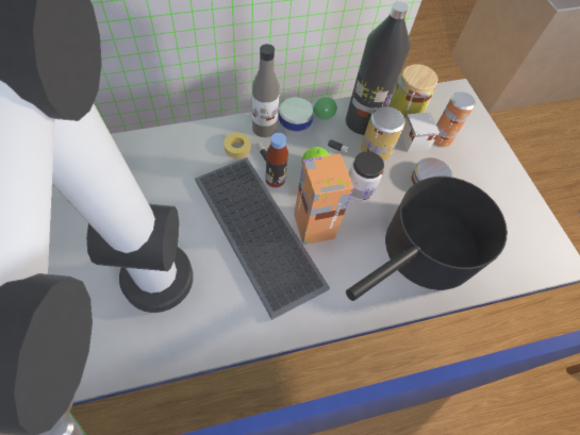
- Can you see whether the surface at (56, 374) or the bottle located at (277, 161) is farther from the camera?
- the bottle located at (277, 161)
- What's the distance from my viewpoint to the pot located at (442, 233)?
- 94.0 cm
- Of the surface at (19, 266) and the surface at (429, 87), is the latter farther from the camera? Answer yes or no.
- yes
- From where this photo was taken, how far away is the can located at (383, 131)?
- 93.6 cm
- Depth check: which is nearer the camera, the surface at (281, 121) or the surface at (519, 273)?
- the surface at (519, 273)
